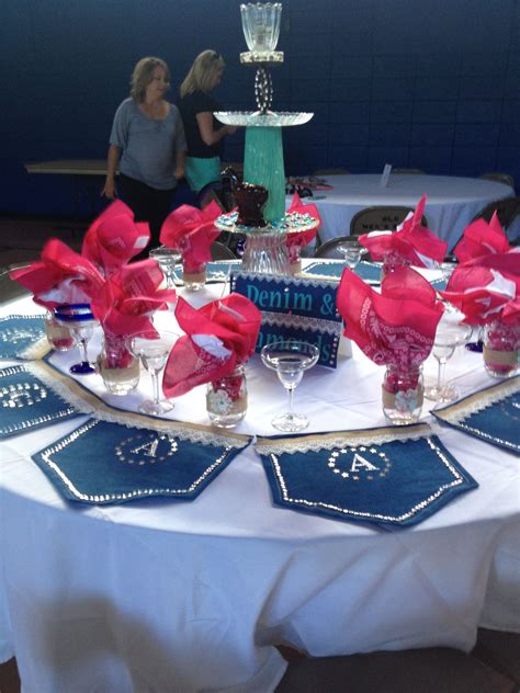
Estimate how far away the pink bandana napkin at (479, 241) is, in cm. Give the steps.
Endpoints: (454, 254), (505, 233)
True size ≈ 13.8 cm
Apparent size = √((505 - 454)² + (254 - 233)²) = 55 px
Focal length ≈ 650 px
Depth = focal length × true size / apparent size = 650 × 13.8 / 55 = 163.1 cm
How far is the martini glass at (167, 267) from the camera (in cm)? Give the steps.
Endpoints: (153, 249), (174, 288)
True size ≈ 13.3 cm
Apparent size = √((174 - 153)² + (288 - 249)²) = 44 px
Depth = focal length × true size / apparent size = 650 × 13.3 / 44 = 196.5 cm
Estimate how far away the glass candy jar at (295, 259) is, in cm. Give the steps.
Endpoints: (294, 245), (294, 274)
True size ≈ 9.0 cm
Apparent size = 274 - 245 = 29 px
Depth = focal length × true size / apparent size = 650 × 9.0 / 29 = 201.7 cm
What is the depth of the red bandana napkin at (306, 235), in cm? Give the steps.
Endpoints: (296, 192), (295, 263)
True size ≈ 22.0 cm
Apparent size = √((296 - 295)² + (263 - 192)²) = 71 px
Depth = focal length × true size / apparent size = 650 × 22.0 / 71 = 201.4 cm
